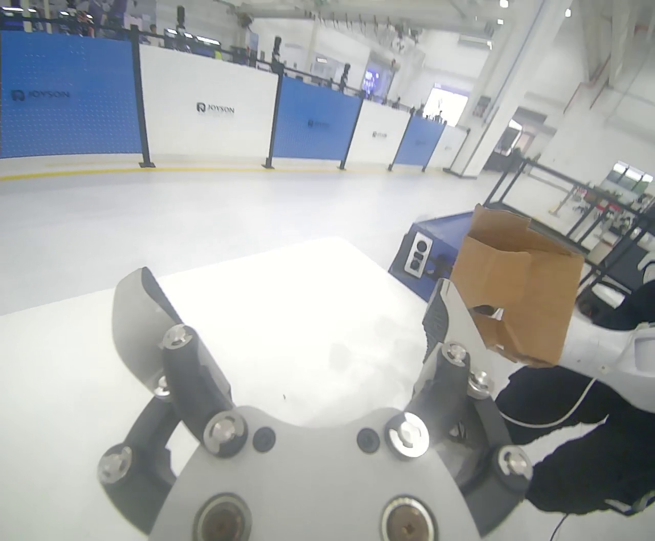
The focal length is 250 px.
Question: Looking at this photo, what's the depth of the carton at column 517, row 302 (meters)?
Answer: 0.18

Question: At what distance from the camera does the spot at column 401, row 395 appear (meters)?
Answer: 0.48

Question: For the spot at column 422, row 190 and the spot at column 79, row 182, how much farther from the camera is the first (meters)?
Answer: 2.29

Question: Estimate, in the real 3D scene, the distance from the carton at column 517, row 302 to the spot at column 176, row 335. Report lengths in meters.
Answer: 0.22

